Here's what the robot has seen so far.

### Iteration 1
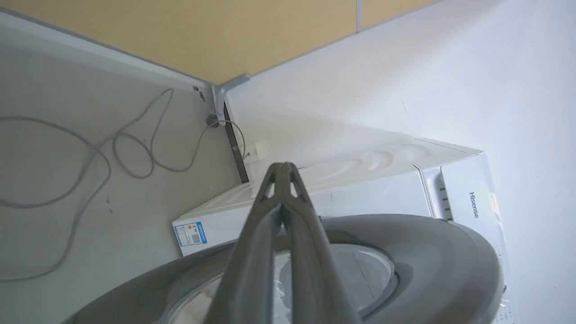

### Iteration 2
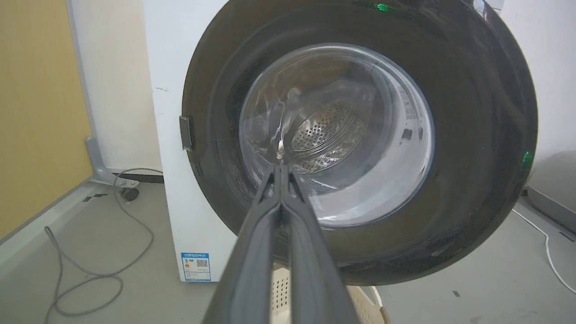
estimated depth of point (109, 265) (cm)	64.9
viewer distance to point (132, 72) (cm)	84.4
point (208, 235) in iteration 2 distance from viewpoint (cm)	52.9
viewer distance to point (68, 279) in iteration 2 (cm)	59.1
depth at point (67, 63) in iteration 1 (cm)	54.9
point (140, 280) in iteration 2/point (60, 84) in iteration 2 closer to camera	point (140, 280) in iteration 2
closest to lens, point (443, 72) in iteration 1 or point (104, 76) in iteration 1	point (104, 76) in iteration 1
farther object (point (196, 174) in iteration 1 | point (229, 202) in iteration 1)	point (196, 174) in iteration 1
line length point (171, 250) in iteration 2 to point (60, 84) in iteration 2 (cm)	70.7
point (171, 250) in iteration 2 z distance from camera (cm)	71.9
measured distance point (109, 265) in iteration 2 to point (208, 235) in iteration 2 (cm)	39.9
